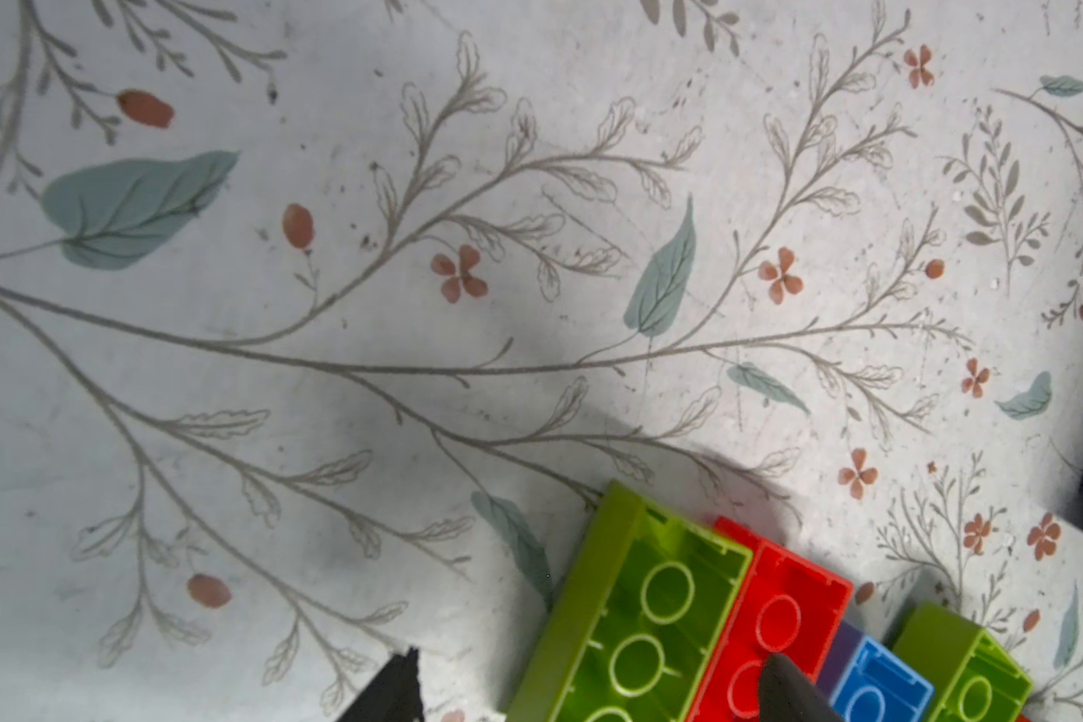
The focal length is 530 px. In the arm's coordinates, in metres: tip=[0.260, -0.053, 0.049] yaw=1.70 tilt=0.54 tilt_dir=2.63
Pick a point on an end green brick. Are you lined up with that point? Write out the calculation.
End green brick: at (614, 664)
Where the gripper would land: (553, 630)
Offset right in the image: about 0.014 m
Offset up in the image: about -0.009 m
Image right, in the arm's axes = (cos(yaw), sin(yaw)) = (cos(1.70), sin(1.70)) = (-0.129, 0.992)
Image up, in the arm's axes = (-sin(yaw), cos(yaw)) = (-0.992, -0.129)
Move = offset right * image right + offset up * image up = 0.014 * (-0.129, 0.992) + (-0.009) * (-0.992, -0.129) = (0.007, 0.015) m
New position = tip + move = (0.260, -0.053) + (0.007, 0.015) = (0.267, -0.038) m
Distance to move = sqrt(0.007^2 + 0.015^2) = 0.017 m
Lined up (within 0.02 m)? 0.017 < 0.02, so yes
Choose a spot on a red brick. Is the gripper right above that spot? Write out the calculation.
Red brick: at (792, 607)
Where the gripper would land: (553, 630)
Offset right in the image: about 0.058 m
Offset up in the image: about -0.002 m
Image right, in the arm's axes = (cos(yaw), sin(yaw)) = (cos(1.70), sin(1.70)) = (-0.129, 0.992)
Image up, in the arm's axes = (-sin(yaw), cos(yaw)) = (-0.992, -0.129)
Move = offset right * image right + offset up * image up = 0.058 * (-0.129, 0.992) + (-0.002) * (-0.992, -0.129) = (-0.005, 0.058) m
New position = tip + move = (0.260, -0.053) + (-0.005, 0.058) = (0.255, 0.005) m
Distance to move = sqrt((-0.005)^2 + 0.058^2) = 0.058 m
Lined up (within 0.02 m)? 0.058 >= 0.02, so no
